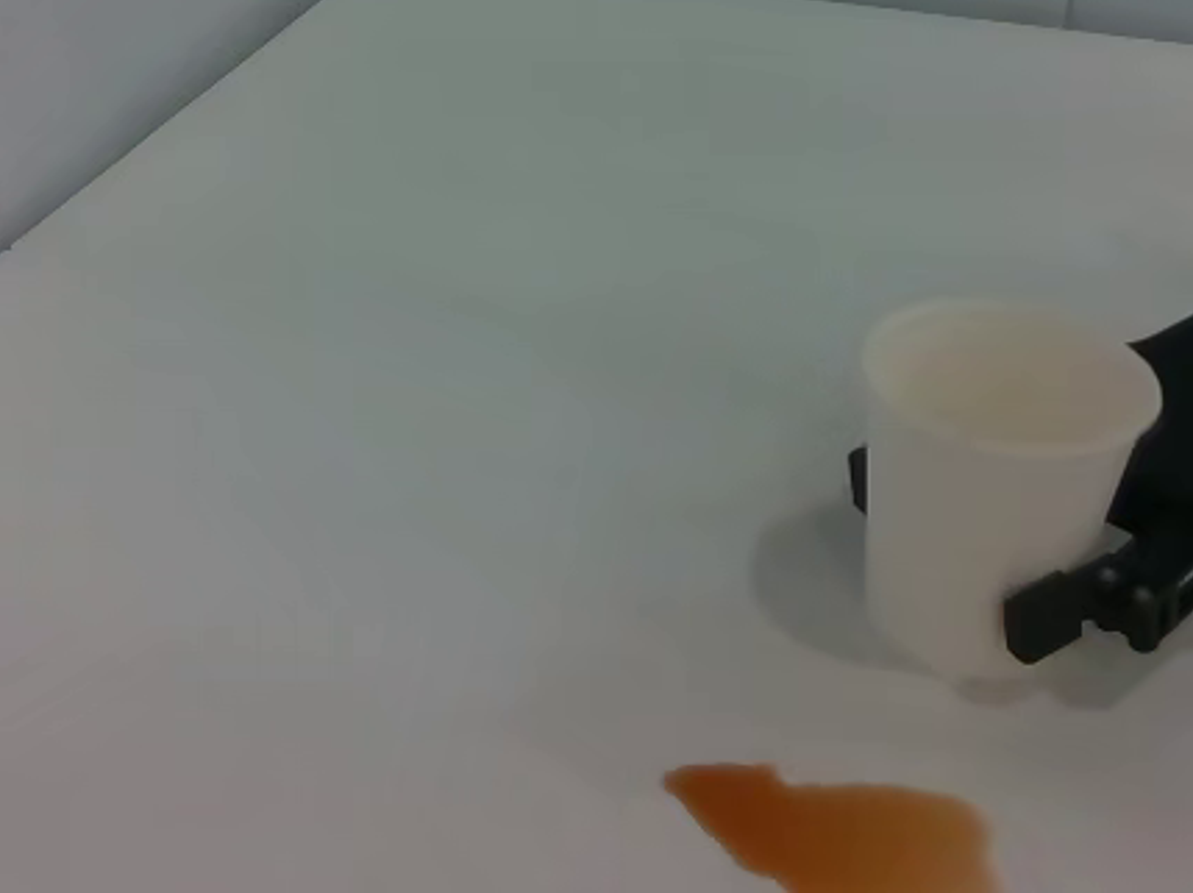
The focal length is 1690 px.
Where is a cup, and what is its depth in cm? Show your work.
Location: (1010, 418)
Edges: (893, 641), (1043, 310)
Size in the image = sqrt((1043 - 893)^2 + (641 - 310)^2) = 363 px
True size ≈ 9.9 cm
Depth = focal length * true size / size in the image = 1690 * 9.9 / 363 = 46.1 cm
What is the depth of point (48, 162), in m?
0.661
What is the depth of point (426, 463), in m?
0.528
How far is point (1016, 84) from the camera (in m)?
0.816
